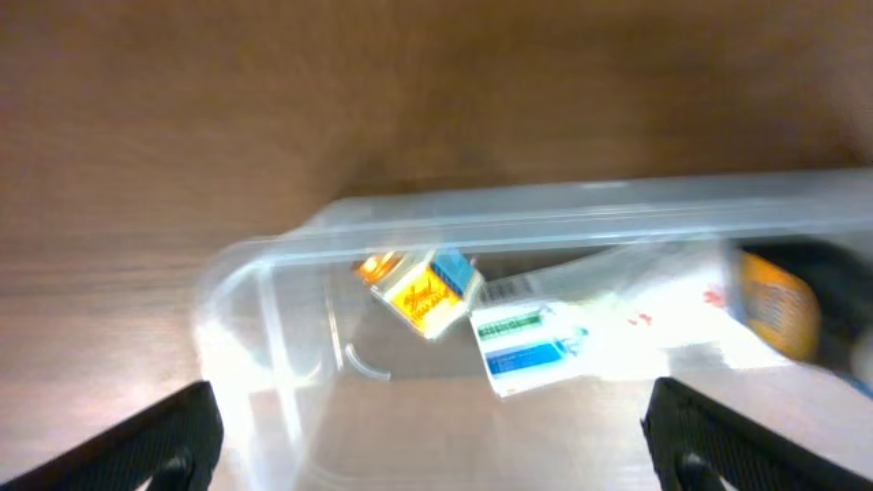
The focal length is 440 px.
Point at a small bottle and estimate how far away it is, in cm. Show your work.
Location: (426, 281)
Endpoints: (396, 252), (460, 316)
Apparent size = √((460 - 396)² + (316 - 252)²) = 91 px
True size ≈ 3.9 cm
Distance from the camera = focal length · true size / apparent size = 440 · 3.9 / 91 = 18.9 cm
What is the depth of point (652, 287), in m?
0.203
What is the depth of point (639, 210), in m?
0.223
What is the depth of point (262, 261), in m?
0.234
